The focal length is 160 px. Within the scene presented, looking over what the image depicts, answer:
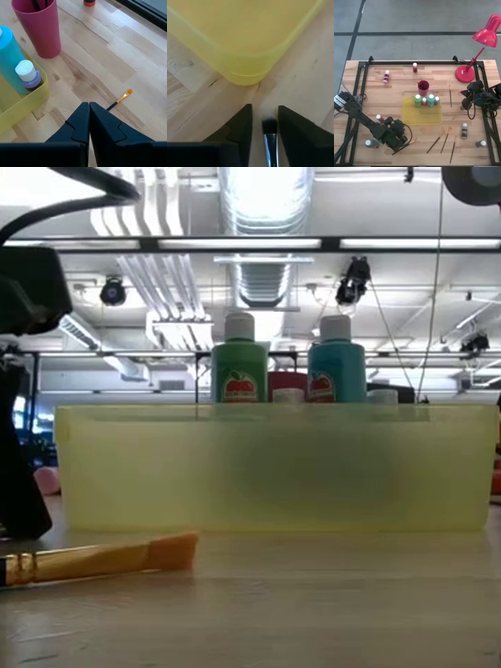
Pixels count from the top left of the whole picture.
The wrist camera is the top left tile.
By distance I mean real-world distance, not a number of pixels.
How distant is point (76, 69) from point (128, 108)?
131 mm

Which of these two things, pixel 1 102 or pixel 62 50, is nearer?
pixel 1 102

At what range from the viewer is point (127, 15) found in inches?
16.69

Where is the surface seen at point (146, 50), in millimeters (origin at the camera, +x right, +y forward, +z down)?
(141, 368, -74)

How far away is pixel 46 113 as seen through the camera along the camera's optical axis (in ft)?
0.994

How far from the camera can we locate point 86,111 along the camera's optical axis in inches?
3.54

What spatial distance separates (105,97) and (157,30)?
0.220 metres

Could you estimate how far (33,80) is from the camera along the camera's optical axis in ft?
0.806

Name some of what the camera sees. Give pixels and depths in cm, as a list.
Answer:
- smaller bottle (27, 73): 22.5 cm

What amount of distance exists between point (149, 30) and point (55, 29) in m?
0.234

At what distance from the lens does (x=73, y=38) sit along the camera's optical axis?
15.40 inches

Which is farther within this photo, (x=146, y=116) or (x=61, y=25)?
(x=61, y=25)

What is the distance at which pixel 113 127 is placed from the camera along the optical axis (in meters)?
0.072

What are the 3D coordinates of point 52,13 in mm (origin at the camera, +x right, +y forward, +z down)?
(-52, 270, -119)

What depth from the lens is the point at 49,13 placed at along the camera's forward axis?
265 mm

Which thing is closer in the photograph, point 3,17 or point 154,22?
point 154,22

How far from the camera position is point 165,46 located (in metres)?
0.373

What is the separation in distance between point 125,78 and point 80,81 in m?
0.091
